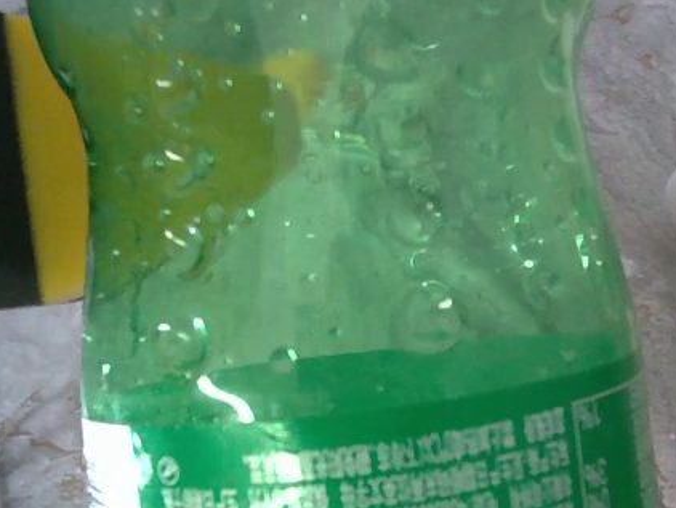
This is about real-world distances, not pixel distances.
Now find how far point (23, 403) is from point (130, 270). Roughly is fine.
17 in
Which is the far one, the green bottle near (362, 319) or point (671, 138)?
point (671, 138)
Checking: how far is point (130, 270) from my camera right now? Roughly is fine.
2 in
1 in: is point (287, 204) farther than that from the camera? (yes/no)
yes
More than 28 in between the camera and point (23, 436)? (yes/no)
no
Camera distance of point (23, 403)? Roughly is fine.
17 in
Need depth of point (242, 114) from the camera. Roughly is fine.
2 in
Estimate the true distance between point (23, 436) and point (242, 114). Roughly is fine.
17 in
